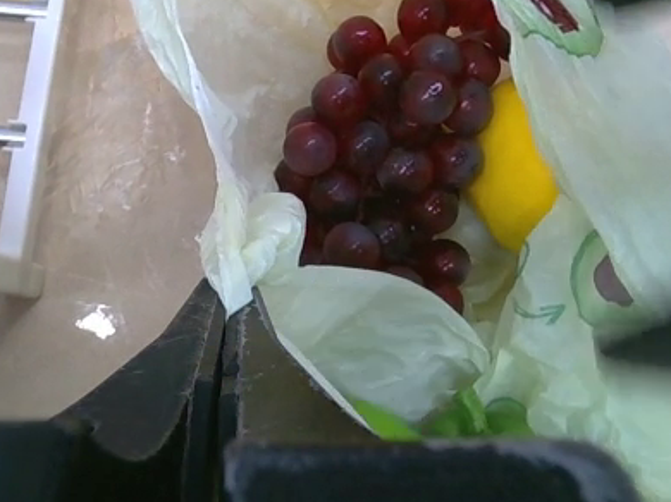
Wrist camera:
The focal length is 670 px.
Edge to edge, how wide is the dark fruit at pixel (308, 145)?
0.8 inches

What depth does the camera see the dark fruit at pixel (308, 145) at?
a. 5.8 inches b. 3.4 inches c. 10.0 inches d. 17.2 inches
c

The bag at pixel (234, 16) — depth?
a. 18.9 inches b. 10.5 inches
b

